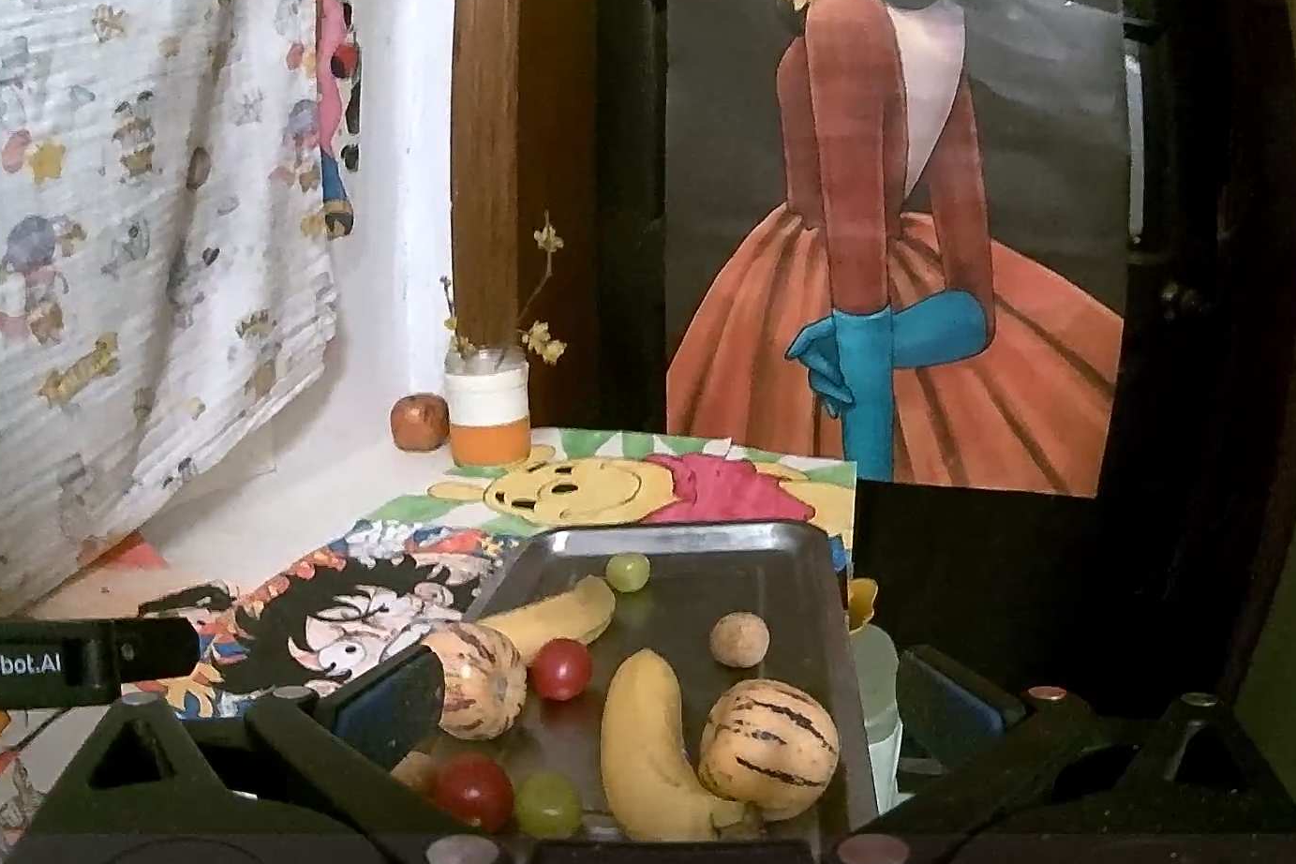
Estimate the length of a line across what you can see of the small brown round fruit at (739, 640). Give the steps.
True span ~ 2.9 cm
Opposite edges: (709, 640), (768, 640)
Span in pixels = 768 - 709 = 59 px
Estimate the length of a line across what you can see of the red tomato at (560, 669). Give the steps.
True span ~ 3.0 cm
Opposite edges: (560, 638), (560, 700)
Span in pixels = 700 - 638 = 62 px
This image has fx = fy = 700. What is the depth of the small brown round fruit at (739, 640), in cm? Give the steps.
Depth = focal length * true span / span in pixels = 700 * 2.9 / 59 = 34.4 cm
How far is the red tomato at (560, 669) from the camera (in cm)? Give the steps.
Depth = focal length * true span / span in pixels = 700 * 3.0 / 62 = 33.9 cm
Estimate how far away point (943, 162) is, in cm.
74.1
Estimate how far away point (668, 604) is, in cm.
40.2
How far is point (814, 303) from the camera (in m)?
0.842
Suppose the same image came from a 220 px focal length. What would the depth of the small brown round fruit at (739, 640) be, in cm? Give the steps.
Depth = focal length * true span / span in pixels = 220 * 2.9 / 59 = 10.8 cm
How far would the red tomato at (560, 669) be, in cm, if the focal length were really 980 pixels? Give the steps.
Depth = focal length * true span / span in pixels = 980 * 3.0 / 62 = 47.4 cm
